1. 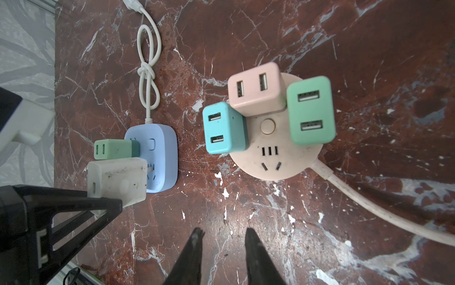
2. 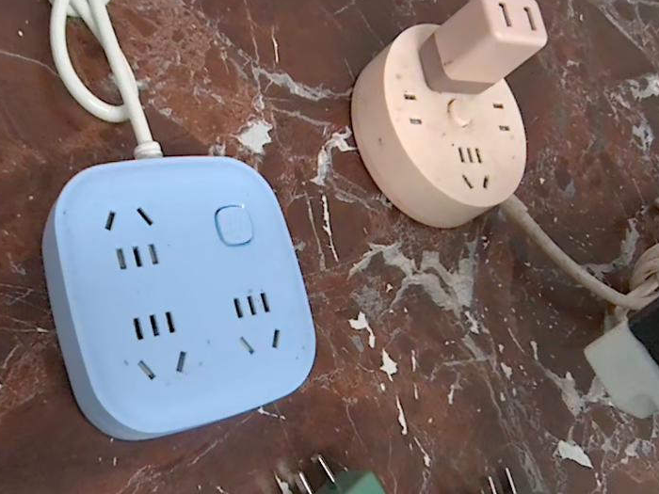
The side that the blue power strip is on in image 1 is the left.
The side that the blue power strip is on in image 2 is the left.
